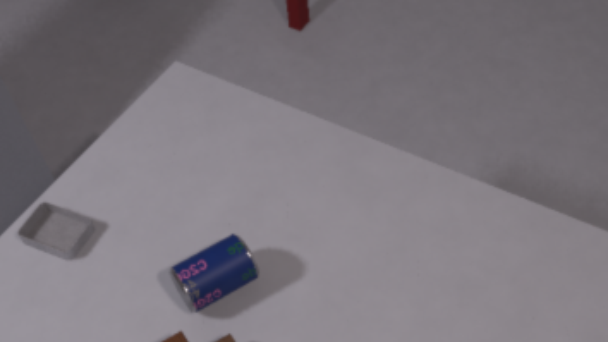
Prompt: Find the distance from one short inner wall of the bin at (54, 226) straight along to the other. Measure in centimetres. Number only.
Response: 9.5

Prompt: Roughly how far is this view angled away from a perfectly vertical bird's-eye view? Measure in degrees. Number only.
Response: 41

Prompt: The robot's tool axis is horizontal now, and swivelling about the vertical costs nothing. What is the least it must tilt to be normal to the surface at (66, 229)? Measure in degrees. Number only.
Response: 90

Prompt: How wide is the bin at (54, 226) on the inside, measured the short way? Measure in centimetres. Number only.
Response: 6.8

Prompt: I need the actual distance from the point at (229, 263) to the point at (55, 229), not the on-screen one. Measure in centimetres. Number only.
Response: 32.6

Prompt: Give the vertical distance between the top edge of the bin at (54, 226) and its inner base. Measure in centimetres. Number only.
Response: 2.1

